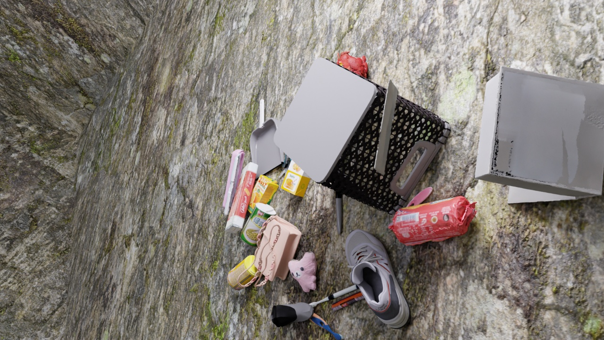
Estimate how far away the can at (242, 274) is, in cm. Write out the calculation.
Opposite edges: (227, 280), (255, 256)
Actual span ≈ 10.9 cm
Apparent span = √((255 − 227)² + (280 − 256)²) = 37 px
Focal length ≈ 430 px
Depth = focal length × actual span / apparent span = 430 × 10.9 / 37 = 126.7 cm
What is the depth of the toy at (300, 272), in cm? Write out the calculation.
Opposite edges: (305, 252), (305, 292)
Actual span ≈ 10.3 cm
Apparent span = 292 − 252 = 40 px
Depth = focal length × actual span / apparent span = 430 × 10.3 / 40 = 110.7 cm
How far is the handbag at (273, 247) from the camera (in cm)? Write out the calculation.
Opposite edges: (283, 218), (256, 287)
Actual span ≈ 19.8 cm
Apparent span = √((283 − 256)² + (287 − 218)²) = 74 px
Depth = focal length × actual span / apparent span = 430 × 19.8 / 74 = 115.1 cm
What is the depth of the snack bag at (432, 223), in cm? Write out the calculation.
Opposite edges: (390, 229), (476, 211)
Actual span ≈ 17.7 cm
Apparent span = √((476 − 390)² + (229 − 211)²) = 88 px
Depth = focal length × actual span / apparent span = 430 × 17.7 / 88 = 86.5 cm
